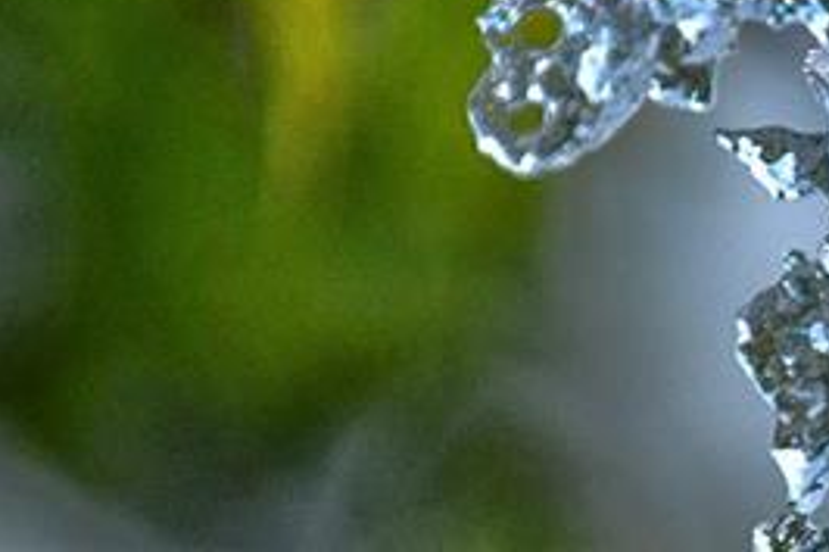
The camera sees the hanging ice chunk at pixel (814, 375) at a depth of 30.8 cm.
